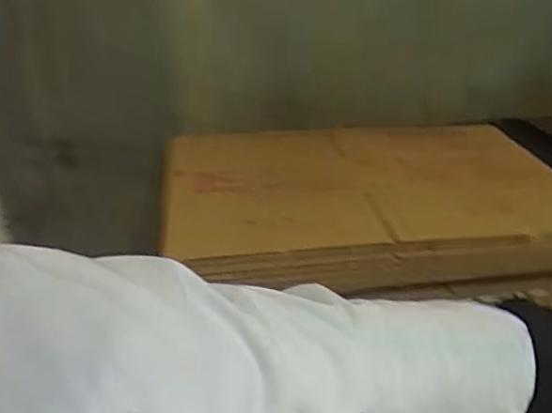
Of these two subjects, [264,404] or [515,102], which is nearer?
[264,404]

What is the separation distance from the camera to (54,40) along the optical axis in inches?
37.54

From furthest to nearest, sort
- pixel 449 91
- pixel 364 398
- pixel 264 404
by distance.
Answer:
pixel 449 91 → pixel 364 398 → pixel 264 404

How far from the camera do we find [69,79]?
96.7 cm

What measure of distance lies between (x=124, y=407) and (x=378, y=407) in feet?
0.469

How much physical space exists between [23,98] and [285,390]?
859mm

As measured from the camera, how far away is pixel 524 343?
366mm

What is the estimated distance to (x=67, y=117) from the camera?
0.979m

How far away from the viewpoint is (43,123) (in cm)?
98.5

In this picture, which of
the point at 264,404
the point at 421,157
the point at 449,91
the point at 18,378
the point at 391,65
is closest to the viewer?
the point at 18,378

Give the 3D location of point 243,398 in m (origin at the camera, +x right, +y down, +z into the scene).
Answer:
(-0.014, 0.084, 0.260)

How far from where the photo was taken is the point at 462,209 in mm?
764

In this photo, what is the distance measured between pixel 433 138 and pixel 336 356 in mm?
723

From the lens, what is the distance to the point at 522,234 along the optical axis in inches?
26.55

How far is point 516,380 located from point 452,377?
0.187 ft

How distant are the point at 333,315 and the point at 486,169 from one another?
0.593 meters

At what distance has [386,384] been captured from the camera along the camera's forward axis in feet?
1.012

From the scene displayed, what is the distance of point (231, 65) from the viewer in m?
1.020

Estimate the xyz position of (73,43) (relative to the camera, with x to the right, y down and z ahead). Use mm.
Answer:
(-317, -256, 948)

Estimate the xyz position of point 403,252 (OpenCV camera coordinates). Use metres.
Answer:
(0.141, 0.051, 0.648)

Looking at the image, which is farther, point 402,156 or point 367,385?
point 402,156

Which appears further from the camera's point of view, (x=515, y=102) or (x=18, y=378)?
(x=515, y=102)

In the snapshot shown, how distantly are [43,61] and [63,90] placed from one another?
53 mm
